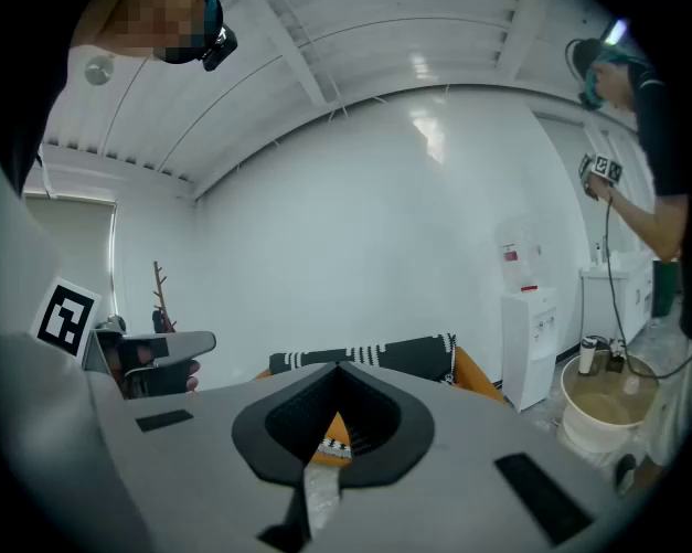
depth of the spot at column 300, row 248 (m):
1.23
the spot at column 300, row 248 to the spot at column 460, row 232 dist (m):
1.13
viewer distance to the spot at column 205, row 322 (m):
1.55
